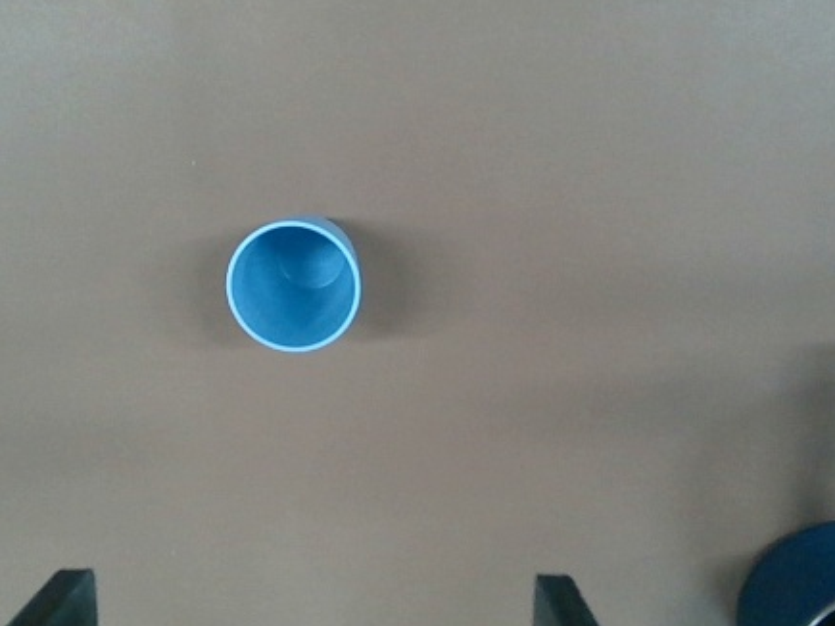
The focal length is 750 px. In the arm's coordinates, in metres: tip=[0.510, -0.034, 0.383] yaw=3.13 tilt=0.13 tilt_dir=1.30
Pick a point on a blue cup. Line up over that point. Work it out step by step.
Blue cup: pixel (292, 275)
Spot straight below the gripper: (368, 276)
Gap right in the image ≈ -0.055 m
Gap up in the image ≈ 0.001 m
Image right, in the arm's axes = (cos(yaw), sin(yaw)) = (cos(3.13), sin(3.13)) = (-1.000, 0.012)
Image up, in the arm's axes = (-sin(yaw), cos(yaw)) = (-0.012, -1.000)
Move = gap right × image right + gap up × image up = -0.055 × (-1.000, 0.012) + 0.001 × (-0.012, -1.000) = (0.055, -0.002) m
Goal = tip + move = (0.510, -0.034) + (0.055, -0.002) = (0.565, -0.036) m
Distance to move = √(0.055² + (-0.002)²) = 0.055 m
Lined up before moving (within 0.02 m)? 0.055 ≥ 0.02, so no
